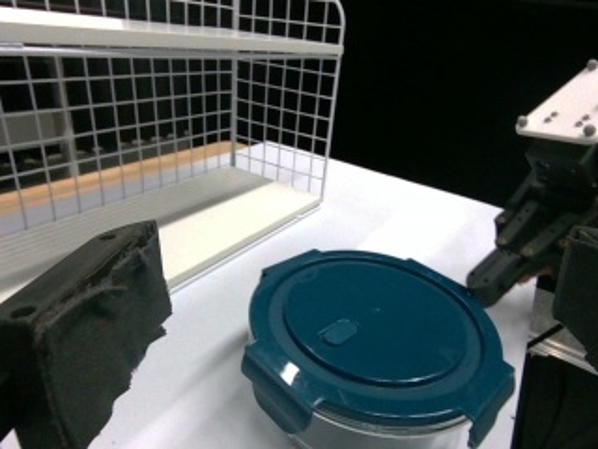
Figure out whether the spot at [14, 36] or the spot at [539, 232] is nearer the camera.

The spot at [14, 36]

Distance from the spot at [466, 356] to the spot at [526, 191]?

156 millimeters

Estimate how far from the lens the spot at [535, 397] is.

354 millimeters

